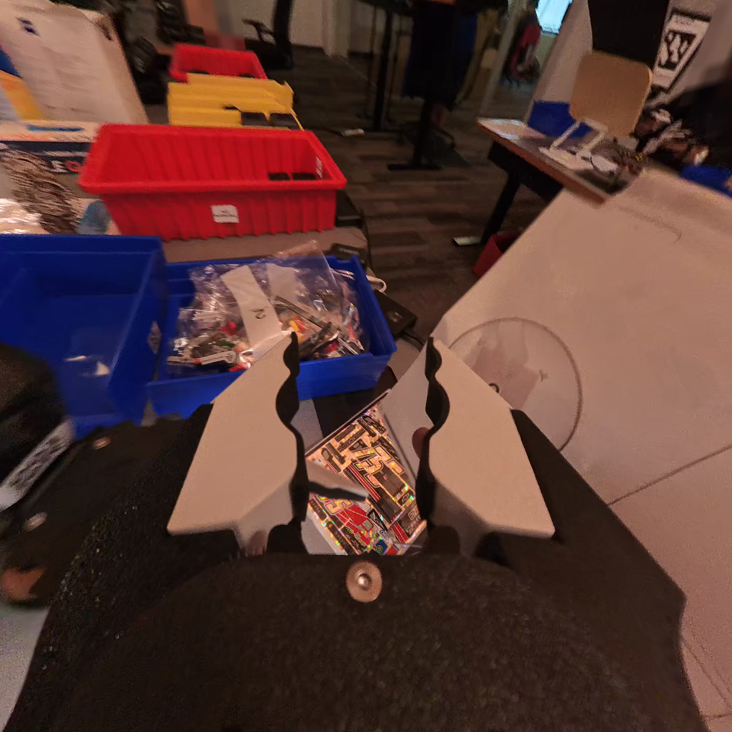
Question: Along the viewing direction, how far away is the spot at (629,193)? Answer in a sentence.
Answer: Measured from the camera, the spot at (629,193) is 15.1 cm away.

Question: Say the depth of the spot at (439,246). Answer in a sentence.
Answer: The camera sees the spot at (439,246) at a depth of 217.9 cm.

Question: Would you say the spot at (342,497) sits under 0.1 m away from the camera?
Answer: No

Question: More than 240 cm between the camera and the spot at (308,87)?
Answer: Yes

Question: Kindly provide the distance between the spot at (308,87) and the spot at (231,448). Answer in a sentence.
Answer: The estimated distance from the spot at (231,448) to the spot at (308,87) is 566.3 cm.

